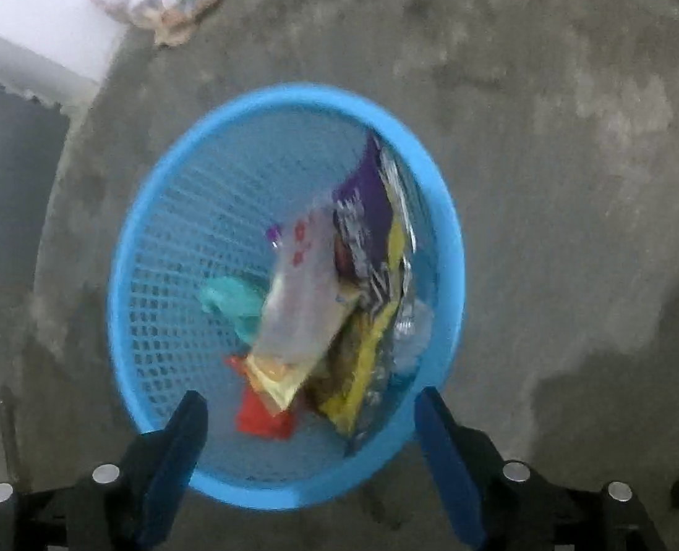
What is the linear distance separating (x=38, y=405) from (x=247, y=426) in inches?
33.51

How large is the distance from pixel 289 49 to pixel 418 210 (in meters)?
0.509

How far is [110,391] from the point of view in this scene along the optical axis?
0.559m

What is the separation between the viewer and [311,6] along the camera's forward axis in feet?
1.791

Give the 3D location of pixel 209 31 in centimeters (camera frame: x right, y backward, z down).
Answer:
(-25.9, -65.1, -52.2)

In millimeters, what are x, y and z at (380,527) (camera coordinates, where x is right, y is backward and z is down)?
(48, -340, 266)

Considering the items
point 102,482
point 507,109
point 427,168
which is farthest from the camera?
point 507,109

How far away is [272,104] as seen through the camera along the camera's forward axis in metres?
0.238

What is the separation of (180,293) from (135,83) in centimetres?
74.4

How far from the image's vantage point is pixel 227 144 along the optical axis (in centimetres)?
27.5

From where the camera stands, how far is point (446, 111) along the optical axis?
0.414 meters

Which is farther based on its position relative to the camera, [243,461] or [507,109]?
[507,109]

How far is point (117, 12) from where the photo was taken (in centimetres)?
81.2

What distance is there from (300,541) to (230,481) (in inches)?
11.02

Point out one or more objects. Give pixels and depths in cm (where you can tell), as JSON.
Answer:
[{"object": "blue mesh basket", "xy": [179, 244]}, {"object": "yellow-orange packet", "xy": [272, 380]}, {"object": "teal scrap", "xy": [235, 299], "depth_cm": 31.9}]

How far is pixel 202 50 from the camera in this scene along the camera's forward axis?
25.26 inches

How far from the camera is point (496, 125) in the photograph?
15.28 inches

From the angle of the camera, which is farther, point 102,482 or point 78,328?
point 78,328
